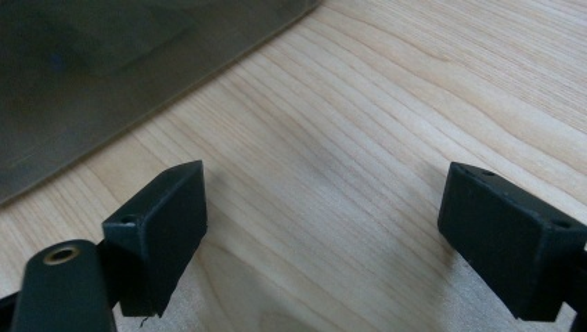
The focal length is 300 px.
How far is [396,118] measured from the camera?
12.1 centimetres

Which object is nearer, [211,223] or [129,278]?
[129,278]

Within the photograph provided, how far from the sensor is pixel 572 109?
123mm

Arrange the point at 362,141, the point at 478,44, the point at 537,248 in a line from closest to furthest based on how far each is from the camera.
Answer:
1. the point at 537,248
2. the point at 362,141
3. the point at 478,44

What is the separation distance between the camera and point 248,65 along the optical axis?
0.135 meters

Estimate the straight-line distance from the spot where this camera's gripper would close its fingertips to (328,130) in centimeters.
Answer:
2.2

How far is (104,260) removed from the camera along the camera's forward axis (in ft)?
0.201

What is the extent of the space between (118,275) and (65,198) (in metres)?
0.063

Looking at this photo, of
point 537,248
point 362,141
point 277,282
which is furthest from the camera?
point 362,141

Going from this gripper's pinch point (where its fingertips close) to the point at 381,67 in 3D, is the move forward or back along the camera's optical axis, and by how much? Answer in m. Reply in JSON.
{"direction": "forward", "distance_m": 0.022}

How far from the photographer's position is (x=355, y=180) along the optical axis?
4.26 inches

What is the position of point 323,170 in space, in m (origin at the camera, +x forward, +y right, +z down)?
(0.110, 0.011, 0.002)

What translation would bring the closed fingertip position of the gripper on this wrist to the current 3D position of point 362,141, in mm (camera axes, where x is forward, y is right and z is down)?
(3, 18, -16)

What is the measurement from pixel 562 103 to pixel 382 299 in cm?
11.3

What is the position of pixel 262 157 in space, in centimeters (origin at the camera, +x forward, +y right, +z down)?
(11.3, -1.1, -0.3)

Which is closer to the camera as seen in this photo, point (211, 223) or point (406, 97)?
point (211, 223)

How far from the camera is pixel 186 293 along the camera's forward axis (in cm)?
9.1

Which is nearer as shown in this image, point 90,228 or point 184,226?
point 184,226

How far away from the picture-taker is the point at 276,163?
112 millimetres

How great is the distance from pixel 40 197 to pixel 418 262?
13.1cm

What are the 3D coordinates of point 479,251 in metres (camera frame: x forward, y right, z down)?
(0.074, 0.046, 0.021)

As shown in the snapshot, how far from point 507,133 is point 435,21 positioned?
0.225 ft

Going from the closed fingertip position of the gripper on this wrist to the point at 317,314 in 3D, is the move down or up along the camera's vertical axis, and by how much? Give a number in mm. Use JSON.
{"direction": "down", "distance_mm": 37}

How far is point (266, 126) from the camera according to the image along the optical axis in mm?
120

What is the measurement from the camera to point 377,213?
4.03 inches

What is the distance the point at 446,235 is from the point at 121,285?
9.2 cm

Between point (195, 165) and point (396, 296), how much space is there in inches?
2.80
